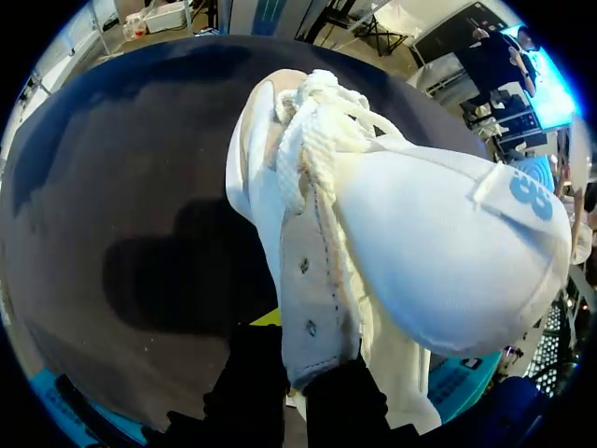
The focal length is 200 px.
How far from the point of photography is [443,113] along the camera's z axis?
1.081 feet

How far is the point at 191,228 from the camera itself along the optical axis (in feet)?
0.579

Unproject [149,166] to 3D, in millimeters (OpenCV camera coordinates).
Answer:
(-160, -67, 163)

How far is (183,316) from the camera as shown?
16.8 centimetres

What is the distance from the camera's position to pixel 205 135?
7.18 inches

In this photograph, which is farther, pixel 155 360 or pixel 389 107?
pixel 389 107

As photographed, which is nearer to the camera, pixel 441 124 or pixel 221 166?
pixel 221 166

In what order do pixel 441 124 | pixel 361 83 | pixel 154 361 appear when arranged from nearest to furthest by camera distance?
pixel 154 361
pixel 361 83
pixel 441 124

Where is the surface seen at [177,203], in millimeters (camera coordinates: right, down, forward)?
(-120, -25, 173)

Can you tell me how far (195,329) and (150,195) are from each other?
149 mm

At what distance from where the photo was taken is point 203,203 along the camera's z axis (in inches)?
7.13

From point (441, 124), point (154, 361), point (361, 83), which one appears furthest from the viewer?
point (441, 124)

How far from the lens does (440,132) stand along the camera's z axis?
0.311 metres

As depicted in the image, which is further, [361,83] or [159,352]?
[361,83]

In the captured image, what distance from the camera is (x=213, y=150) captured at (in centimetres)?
18.5

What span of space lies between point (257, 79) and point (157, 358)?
1.216 feet

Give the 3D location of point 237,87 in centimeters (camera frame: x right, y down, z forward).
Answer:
(-7.4, -17.7, 19.3)

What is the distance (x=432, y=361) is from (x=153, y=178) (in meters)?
0.580

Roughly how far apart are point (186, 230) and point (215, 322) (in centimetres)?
10.0

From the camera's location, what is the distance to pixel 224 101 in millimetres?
188

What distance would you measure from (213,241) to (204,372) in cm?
16.0

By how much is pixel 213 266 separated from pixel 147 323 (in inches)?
4.34

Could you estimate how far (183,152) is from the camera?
175 millimetres
